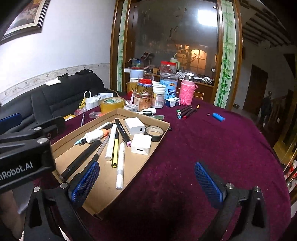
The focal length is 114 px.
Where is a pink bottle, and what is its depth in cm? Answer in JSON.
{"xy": [187, 92], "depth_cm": 56.7}
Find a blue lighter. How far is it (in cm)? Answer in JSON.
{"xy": [218, 117], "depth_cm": 48.8}
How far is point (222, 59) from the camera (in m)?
0.962
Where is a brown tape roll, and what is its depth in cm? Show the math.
Location: (112, 105)
Endpoints: (100, 107), (125, 100)
Span in the image = √((125 − 100)² + (107 − 100)²) = 26 px
Actual span ≈ 10.4 cm
Distance from the camera = focal length × actual span ÷ span in the image = 114 × 10.4 ÷ 26 = 45.6 cm
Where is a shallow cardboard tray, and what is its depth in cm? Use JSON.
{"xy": [104, 196], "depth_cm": 16.4}
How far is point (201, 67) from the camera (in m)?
1.164
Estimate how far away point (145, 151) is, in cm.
26.3
